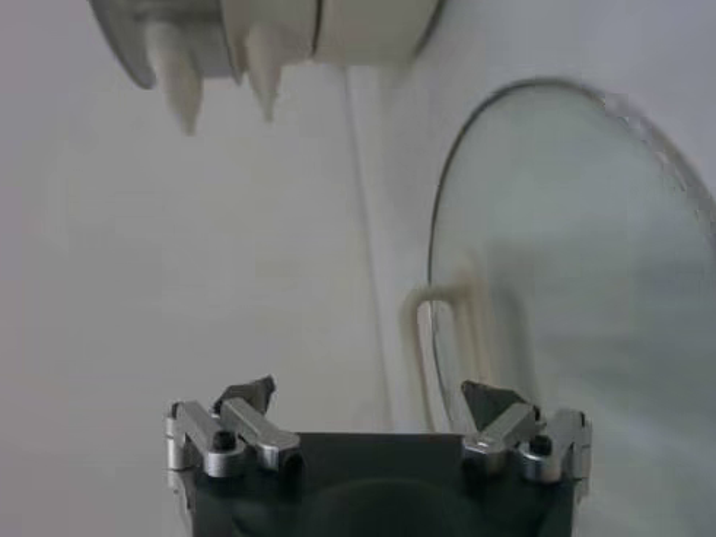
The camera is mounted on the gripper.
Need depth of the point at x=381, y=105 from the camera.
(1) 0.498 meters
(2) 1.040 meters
1
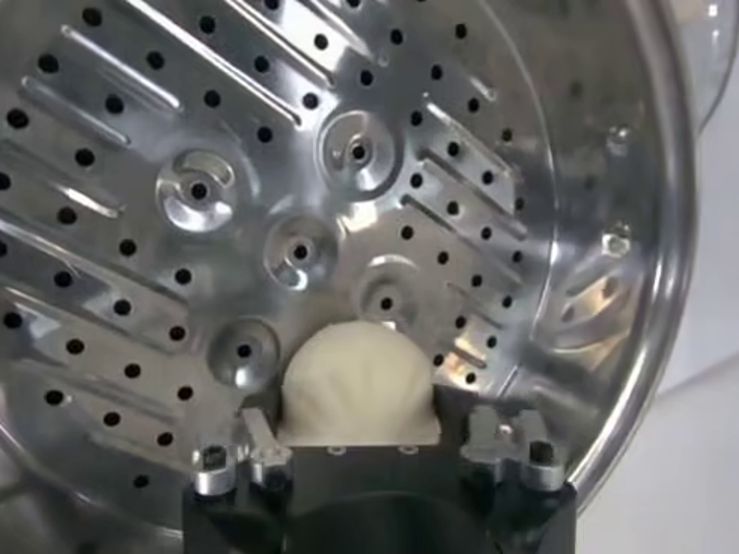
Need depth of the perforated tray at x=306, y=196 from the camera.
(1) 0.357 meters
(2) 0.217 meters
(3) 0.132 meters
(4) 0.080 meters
2
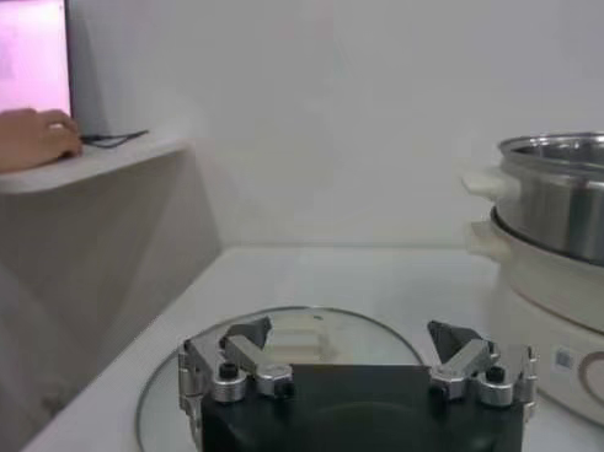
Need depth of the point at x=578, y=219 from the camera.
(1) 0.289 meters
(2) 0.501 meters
1
